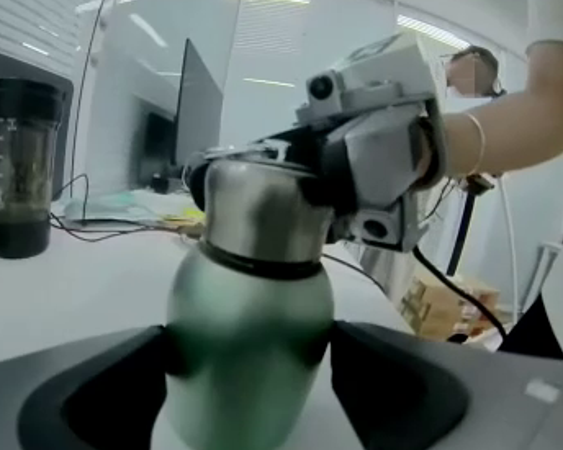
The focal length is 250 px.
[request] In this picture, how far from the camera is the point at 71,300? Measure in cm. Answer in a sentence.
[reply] The photo places the point at 71,300 at a depth of 16.3 centimetres.
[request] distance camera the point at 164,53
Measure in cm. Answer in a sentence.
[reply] The point at 164,53 sits 67.8 centimetres from the camera.
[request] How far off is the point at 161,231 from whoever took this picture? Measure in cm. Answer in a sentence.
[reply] The point at 161,231 lies at roughly 38.0 centimetres from the camera.
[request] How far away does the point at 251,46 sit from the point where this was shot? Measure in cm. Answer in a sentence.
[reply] Seen from the camera, the point at 251,46 lies at a depth of 149.4 centimetres.
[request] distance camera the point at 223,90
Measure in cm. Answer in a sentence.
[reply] The z-distance from the camera to the point at 223,90 is 154.6 centimetres.
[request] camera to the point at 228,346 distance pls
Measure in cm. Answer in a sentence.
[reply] Seen from the camera, the point at 228,346 lies at a depth of 9.0 centimetres.
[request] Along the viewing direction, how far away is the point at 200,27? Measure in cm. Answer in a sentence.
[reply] Measured from the camera, the point at 200,27 is 90.4 centimetres away.
